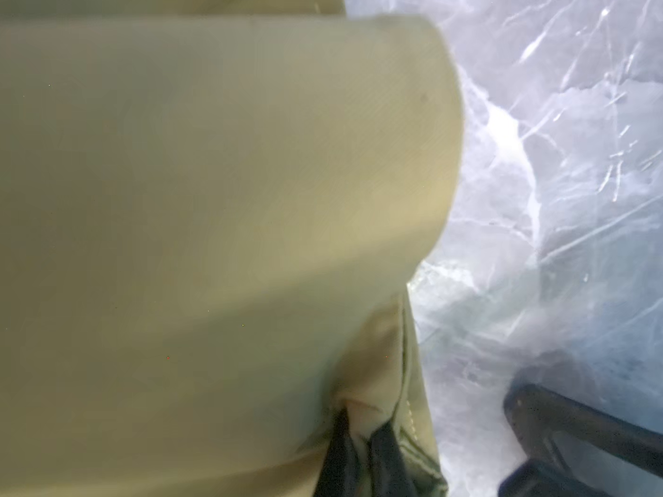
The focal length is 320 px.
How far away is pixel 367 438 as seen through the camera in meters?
0.08

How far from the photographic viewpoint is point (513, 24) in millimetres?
92

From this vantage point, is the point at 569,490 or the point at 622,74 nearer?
the point at 569,490

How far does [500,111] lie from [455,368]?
81 millimetres

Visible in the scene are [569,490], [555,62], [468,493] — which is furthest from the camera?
[468,493]

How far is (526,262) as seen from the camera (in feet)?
0.34

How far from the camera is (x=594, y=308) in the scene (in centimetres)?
11.0

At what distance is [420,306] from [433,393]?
0.100 ft

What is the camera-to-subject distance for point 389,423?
3.37 inches

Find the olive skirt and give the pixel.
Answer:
(167, 238)

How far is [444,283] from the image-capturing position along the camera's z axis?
0.10 meters

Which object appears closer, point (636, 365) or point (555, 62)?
point (555, 62)

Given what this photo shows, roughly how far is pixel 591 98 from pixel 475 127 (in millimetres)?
43

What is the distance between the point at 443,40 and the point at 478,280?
0.232 ft

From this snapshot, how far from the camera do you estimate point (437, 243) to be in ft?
0.33

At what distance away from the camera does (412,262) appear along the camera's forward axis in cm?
10.0

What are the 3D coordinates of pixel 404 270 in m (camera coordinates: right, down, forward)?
(0.024, 0.006, 0.100)

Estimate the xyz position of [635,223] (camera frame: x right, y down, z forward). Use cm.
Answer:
(11.3, -0.9, 10.7)
